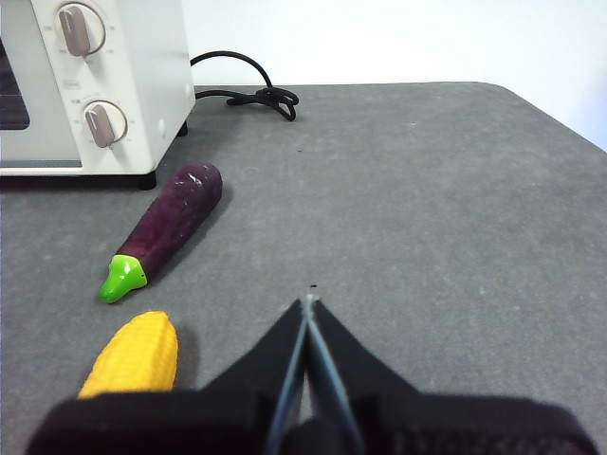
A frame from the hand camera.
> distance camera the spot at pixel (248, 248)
Approximately 13.9 inches.
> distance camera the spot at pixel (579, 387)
Approximately 9.8 inches.
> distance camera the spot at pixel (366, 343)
Approximately 10.7 inches.
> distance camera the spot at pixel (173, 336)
Approximately 9.3 inches.
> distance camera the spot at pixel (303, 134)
Approximately 22.3 inches.
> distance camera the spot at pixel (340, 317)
Approximately 11.4 inches.
